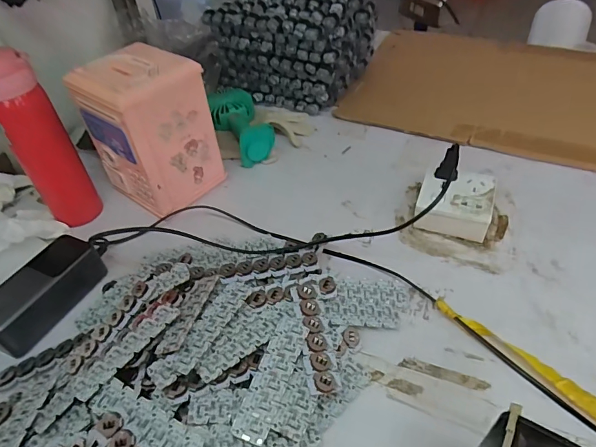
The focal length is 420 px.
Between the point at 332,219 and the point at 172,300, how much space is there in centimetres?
23.5

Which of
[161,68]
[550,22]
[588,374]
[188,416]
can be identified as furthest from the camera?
[550,22]

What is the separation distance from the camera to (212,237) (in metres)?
0.542

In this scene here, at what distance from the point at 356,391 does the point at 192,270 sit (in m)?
0.220

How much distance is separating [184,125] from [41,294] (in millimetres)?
258

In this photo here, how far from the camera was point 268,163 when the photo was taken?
0.661 meters

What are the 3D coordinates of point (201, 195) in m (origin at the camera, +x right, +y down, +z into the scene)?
(-0.139, -0.041, 0.606)

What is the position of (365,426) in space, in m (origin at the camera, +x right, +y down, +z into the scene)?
(0.059, 0.177, 0.366)

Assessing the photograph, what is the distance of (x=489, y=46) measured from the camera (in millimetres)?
935

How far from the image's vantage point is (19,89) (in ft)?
1.567

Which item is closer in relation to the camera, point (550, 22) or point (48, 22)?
point (48, 22)

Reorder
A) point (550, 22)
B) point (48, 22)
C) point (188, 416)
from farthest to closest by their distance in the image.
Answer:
point (550, 22), point (48, 22), point (188, 416)

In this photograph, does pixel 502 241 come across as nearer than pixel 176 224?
Yes

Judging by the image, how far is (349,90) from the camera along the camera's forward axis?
2.683 ft

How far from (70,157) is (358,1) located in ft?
1.769

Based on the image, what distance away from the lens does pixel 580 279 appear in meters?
0.464

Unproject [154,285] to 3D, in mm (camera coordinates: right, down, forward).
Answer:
(-154, 67, 451)

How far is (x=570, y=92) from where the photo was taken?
79.4cm

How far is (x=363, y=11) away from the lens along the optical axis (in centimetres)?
75.0

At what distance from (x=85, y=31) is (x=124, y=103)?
15.82 inches

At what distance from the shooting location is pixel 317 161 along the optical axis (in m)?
0.661

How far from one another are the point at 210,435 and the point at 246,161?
0.411 metres

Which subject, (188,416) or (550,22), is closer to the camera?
(188,416)
